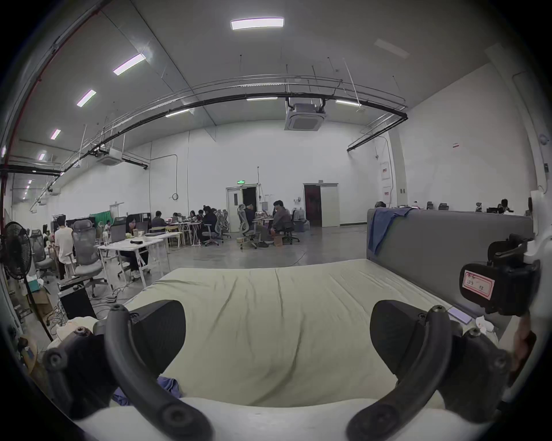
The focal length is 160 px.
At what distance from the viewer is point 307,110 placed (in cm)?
342.3

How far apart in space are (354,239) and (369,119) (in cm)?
627.7

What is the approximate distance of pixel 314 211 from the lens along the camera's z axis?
7.51m

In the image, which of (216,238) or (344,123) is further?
(344,123)

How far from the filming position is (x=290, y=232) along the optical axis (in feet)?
15.76

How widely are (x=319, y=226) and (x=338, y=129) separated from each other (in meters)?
5.12

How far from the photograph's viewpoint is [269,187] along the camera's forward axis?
7321 mm

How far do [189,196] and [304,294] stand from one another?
777.9 centimetres

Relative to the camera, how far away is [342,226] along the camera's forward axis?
7.47 meters

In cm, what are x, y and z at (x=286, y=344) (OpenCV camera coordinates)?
(4.4, 51.5, 55.9)

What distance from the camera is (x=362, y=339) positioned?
51.0 cm

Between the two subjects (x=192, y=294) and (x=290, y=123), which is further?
(x=290, y=123)

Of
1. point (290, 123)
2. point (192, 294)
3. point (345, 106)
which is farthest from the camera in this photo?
point (345, 106)

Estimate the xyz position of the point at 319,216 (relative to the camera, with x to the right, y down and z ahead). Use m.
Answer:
(2.022, -0.224, 7.535)

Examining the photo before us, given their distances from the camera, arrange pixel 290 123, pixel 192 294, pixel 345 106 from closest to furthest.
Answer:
pixel 192 294, pixel 290 123, pixel 345 106

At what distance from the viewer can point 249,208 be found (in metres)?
4.49

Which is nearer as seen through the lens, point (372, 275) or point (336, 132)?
point (372, 275)

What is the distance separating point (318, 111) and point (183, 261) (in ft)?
15.96

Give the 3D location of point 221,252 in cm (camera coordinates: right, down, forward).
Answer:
(-142.3, 82.7, 405.9)

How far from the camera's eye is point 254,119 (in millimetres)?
6852

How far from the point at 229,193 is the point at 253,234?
3687 millimetres

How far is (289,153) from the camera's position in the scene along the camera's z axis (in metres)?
7.23

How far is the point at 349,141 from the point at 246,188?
5.75 m
